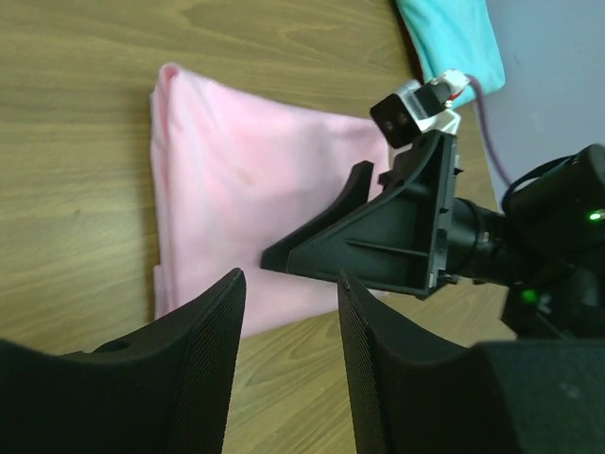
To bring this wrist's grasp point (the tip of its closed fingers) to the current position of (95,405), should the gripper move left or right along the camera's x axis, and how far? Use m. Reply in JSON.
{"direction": "left", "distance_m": 0.023}

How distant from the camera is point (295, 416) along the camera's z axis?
296 mm

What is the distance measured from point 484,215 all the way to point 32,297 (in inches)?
11.25

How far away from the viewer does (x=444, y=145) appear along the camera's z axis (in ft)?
0.722

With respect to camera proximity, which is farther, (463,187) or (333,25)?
(463,187)

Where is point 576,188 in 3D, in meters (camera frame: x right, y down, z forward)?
(0.163, -0.026, 0.220)

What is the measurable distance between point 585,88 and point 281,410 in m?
0.664

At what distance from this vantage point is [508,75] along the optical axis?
25.67 inches

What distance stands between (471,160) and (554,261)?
409 millimetres

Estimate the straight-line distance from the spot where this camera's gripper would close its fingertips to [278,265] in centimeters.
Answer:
11.1

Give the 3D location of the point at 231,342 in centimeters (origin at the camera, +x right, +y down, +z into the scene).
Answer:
(-2.4, 3.6, 12.1)

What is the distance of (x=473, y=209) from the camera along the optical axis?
26.2cm

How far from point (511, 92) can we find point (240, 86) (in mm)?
562

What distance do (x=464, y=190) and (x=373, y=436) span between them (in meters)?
0.570

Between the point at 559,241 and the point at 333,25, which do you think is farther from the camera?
the point at 333,25

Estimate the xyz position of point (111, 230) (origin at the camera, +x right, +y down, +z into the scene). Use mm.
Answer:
(-117, -1, 223)

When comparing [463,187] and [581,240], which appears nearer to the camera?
[581,240]

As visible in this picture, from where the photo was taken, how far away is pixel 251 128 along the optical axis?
27.7 cm

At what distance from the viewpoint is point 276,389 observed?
28.8 cm

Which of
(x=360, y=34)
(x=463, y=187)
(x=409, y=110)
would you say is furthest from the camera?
(x=463, y=187)

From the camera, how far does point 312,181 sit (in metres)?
0.314

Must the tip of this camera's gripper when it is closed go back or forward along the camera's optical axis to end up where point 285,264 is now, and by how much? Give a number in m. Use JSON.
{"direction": "forward", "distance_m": 0.112}

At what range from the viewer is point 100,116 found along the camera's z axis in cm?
22.8

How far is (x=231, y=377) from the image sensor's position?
12.3cm

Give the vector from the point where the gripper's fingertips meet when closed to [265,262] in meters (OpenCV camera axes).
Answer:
(-0.021, 0.003, 0.107)

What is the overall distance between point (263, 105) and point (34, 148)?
156mm

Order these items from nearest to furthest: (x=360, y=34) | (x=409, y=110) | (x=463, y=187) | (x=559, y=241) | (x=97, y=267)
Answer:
(x=97, y=267)
(x=559, y=241)
(x=409, y=110)
(x=360, y=34)
(x=463, y=187)
